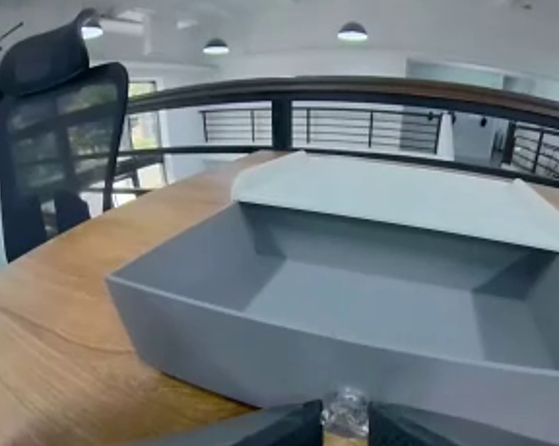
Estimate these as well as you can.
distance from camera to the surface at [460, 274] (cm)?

19 cm or so.

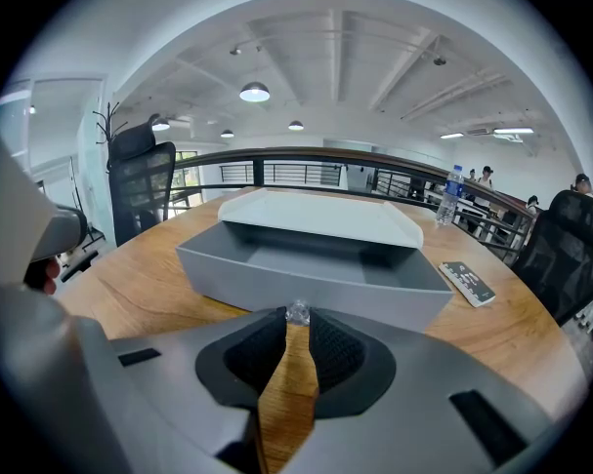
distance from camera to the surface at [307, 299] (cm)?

11 cm or so.

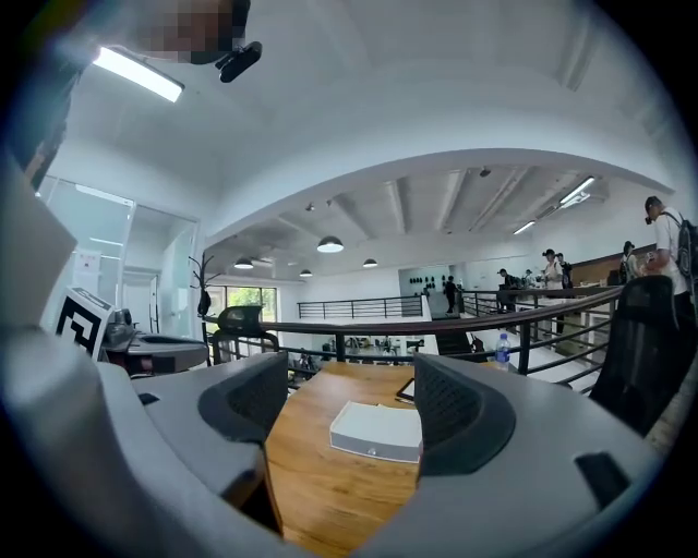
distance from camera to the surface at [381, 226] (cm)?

573 cm or so.

